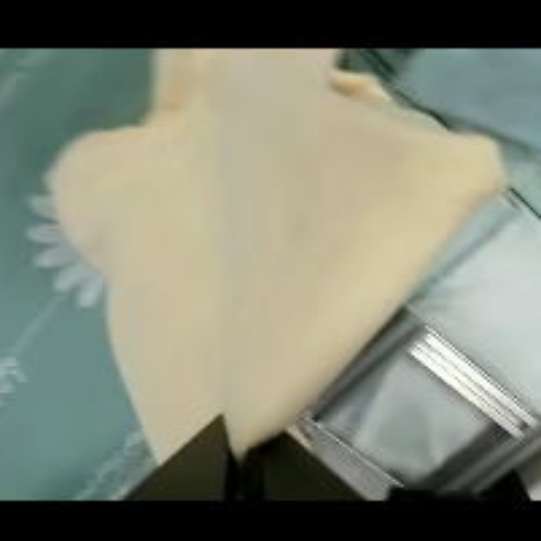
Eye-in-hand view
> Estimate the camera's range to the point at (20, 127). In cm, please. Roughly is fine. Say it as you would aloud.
forty-two centimetres
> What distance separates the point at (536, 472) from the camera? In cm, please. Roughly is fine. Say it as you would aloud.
fifty centimetres
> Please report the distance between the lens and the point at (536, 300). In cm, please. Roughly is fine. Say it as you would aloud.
forty-six centimetres
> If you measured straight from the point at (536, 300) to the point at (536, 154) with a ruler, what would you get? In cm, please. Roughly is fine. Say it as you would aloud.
ten centimetres
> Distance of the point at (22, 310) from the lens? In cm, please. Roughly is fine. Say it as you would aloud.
forty-six centimetres
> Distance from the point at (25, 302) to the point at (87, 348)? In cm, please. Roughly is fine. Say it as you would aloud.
six centimetres
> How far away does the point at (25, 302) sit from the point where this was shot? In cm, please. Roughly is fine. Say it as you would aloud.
forty-six centimetres
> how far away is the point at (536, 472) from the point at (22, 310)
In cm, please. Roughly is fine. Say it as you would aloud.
forty-three centimetres
